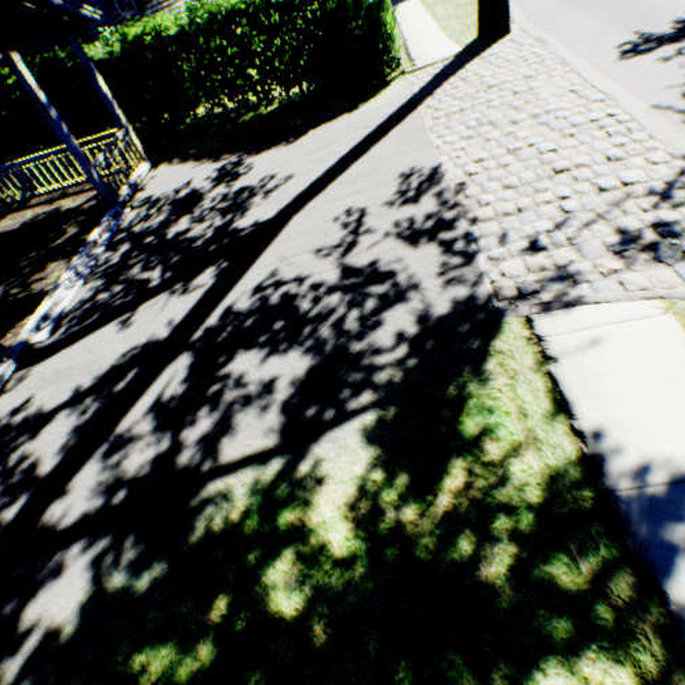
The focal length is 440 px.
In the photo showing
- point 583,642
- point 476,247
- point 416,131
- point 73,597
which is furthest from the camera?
point 416,131

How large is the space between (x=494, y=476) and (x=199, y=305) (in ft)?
17.0

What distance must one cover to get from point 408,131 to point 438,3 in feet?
35.8

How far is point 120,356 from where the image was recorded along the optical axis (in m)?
6.81

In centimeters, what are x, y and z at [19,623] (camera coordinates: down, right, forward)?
(272, -313, 437)

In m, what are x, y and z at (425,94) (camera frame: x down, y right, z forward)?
(-6.20, 2.06, 10.72)

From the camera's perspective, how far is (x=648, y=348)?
4461 mm

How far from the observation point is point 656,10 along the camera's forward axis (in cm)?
1043

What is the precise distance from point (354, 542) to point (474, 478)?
1.24 metres

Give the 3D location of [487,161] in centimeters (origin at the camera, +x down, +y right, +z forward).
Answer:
(-324, 258, 777)

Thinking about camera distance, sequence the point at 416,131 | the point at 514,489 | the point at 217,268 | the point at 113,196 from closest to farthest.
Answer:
the point at 514,489 < the point at 217,268 < the point at 416,131 < the point at 113,196

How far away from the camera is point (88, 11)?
991 centimetres

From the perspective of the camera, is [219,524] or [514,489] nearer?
[514,489]

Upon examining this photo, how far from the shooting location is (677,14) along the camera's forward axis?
9.94 m

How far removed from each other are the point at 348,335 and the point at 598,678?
3.95 metres

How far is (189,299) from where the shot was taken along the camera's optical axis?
290 inches

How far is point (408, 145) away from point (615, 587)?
830 centimetres

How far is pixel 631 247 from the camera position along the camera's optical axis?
5467 mm

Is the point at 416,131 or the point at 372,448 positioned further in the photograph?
the point at 416,131

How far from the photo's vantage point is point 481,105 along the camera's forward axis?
9344 mm

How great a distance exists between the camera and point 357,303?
619 cm

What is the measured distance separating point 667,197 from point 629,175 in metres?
0.73

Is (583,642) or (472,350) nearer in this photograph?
(583,642)
